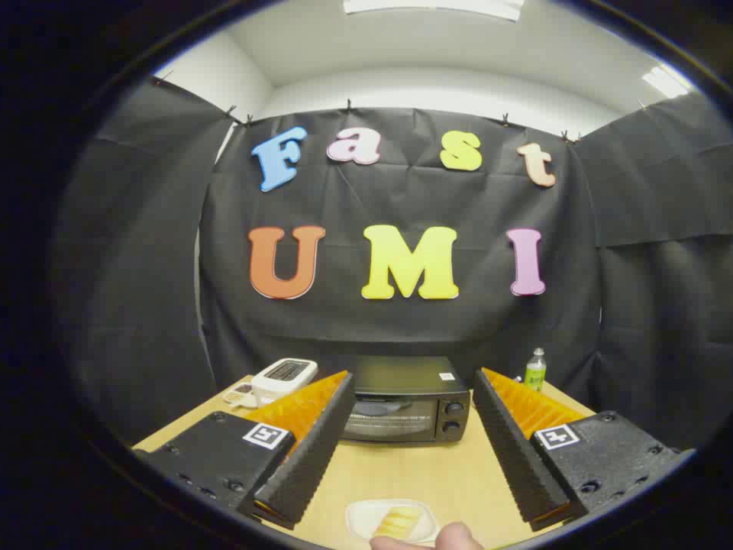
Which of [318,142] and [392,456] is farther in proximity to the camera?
[318,142]

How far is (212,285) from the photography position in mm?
862

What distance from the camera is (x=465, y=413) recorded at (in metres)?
0.39

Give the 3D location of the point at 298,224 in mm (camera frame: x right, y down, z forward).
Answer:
(-269, -222, 912)

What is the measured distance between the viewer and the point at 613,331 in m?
0.61

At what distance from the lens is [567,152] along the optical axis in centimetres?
83.7

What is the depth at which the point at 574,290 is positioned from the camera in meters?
0.76

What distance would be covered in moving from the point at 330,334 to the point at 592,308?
1112 mm

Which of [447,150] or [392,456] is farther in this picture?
[447,150]

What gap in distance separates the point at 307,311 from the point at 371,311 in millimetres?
233

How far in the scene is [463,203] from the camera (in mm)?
896

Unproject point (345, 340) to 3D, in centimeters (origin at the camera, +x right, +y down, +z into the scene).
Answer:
(-8.1, 26.0, 83.7)

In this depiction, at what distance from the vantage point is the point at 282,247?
0.90 m

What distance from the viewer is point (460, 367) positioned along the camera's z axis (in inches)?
31.48

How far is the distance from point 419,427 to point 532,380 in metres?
0.37

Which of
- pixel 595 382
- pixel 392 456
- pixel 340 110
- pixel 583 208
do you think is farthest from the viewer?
pixel 340 110

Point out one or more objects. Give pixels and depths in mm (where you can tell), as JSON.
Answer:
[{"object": "white appliance", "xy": [285, 375], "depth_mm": 557}, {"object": "wooden table", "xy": [411, 473]}, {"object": "white plate", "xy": [367, 519]}, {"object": "toaster oven", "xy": [408, 399], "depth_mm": 414}, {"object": "green bottle", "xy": [534, 370], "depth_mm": 514}]

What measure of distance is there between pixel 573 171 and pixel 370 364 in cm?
139.2
